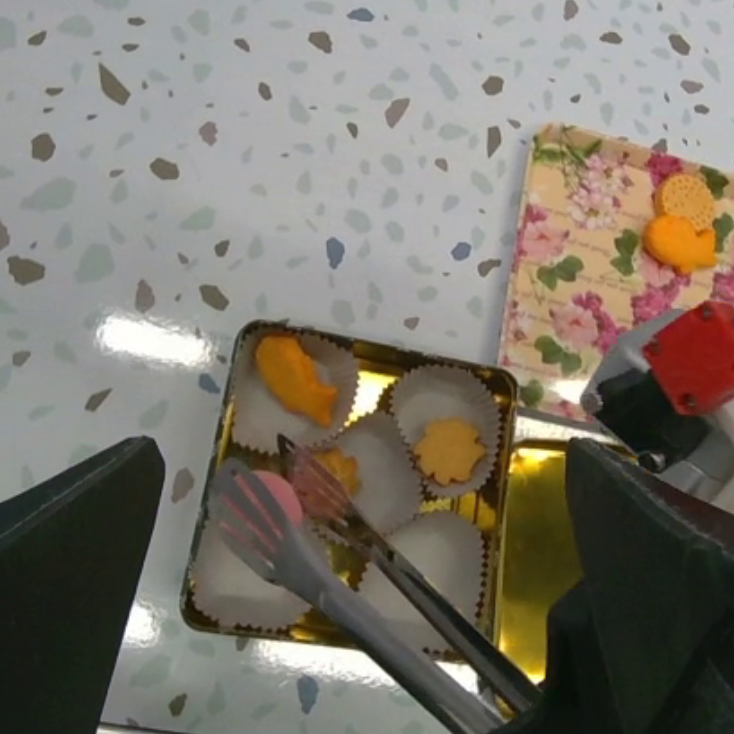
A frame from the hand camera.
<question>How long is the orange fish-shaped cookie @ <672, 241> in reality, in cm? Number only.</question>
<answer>5.8</answer>
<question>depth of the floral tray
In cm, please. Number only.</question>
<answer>50.2</answer>
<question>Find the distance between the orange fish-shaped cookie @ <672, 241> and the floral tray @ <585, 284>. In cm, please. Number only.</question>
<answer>7.2</answer>
